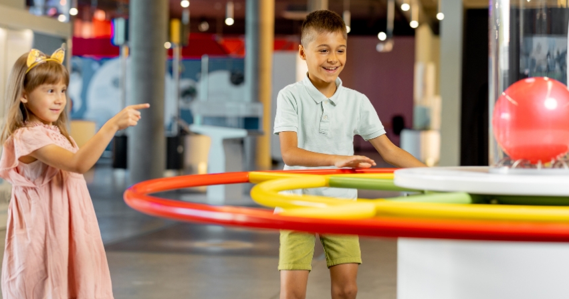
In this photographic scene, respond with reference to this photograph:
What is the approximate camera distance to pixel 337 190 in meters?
2.99

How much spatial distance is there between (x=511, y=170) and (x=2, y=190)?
6.87 m

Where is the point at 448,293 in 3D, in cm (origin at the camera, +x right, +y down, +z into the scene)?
(40, 35, 181)

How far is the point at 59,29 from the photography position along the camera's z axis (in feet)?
29.5

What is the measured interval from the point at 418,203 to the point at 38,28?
25.6 ft

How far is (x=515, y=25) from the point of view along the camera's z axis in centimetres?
220

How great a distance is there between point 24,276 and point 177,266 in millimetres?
3314

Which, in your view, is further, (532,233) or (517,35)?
(517,35)

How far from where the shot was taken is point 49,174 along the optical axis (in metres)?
2.81

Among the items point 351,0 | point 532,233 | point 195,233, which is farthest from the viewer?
point 351,0

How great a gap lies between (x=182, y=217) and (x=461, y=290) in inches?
28.0

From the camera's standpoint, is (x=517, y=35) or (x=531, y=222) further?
(x=517, y=35)

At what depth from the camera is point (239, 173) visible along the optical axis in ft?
7.89

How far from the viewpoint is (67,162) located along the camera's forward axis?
2636 millimetres

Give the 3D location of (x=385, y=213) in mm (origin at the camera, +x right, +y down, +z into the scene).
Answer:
(222, 141, 1640)

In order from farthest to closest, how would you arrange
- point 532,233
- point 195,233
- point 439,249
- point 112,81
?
point 112,81 > point 195,233 > point 439,249 > point 532,233

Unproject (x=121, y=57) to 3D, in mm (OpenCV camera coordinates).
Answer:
(-4020, -2277, 18592)

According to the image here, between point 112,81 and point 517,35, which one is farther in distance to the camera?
point 112,81

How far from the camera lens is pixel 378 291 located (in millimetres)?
5064

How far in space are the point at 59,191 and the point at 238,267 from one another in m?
3.25

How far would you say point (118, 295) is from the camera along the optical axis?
16.1 ft

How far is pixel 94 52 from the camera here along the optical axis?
22.2 m

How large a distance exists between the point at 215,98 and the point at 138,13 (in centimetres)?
887
